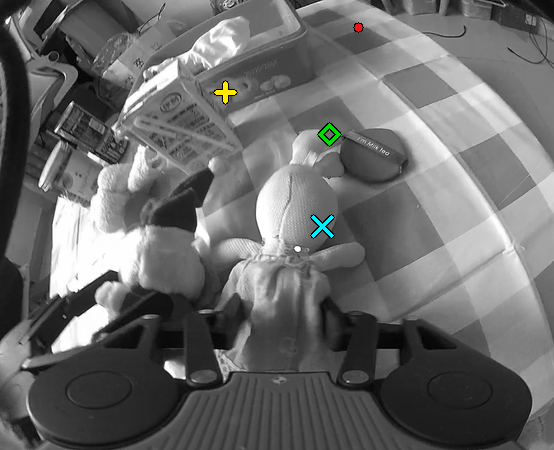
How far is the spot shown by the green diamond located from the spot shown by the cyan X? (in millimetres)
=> 102
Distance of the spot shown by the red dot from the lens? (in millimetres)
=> 244
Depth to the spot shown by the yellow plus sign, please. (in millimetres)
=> 237
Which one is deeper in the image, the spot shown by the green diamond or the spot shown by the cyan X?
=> spot shown by the green diamond
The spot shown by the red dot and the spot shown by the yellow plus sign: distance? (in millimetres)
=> 206
